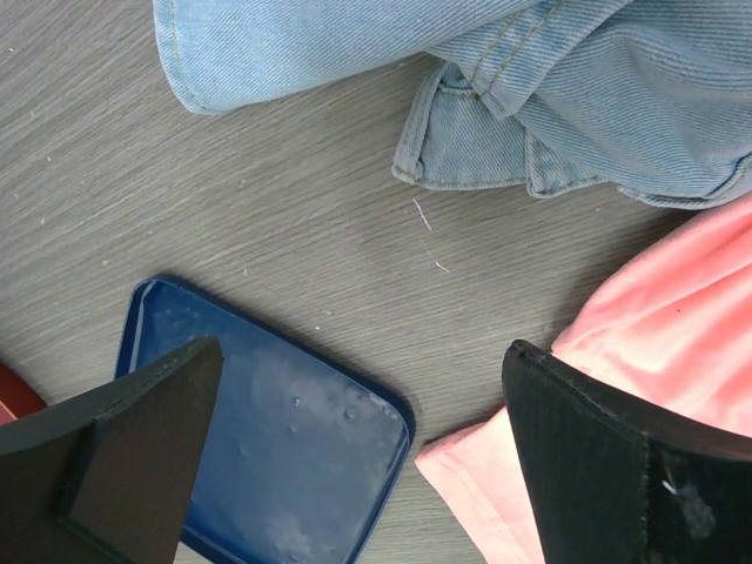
Query: The blue tray seen at [309, 435]: which way does the pink cloth seen at [720, 329] have to move to get there, right or left?
Result: Left
Query: Would moving the blue denim cloth seen at [662, 96] left or right bring it to the horizontal centre of the image?
Result: Left
Query: Thinking about the pink cloth seen at [720, 329], would the blue tray seen at [309, 435] need to go farther away from the camera or closer to the camera to end up in the same spot?
Result: Closer
Query: To reach the blue denim cloth seen at [662, 96], which is stationary, would the pink cloth seen at [720, 329] move closer to the camera or farther from the camera?
Result: Closer
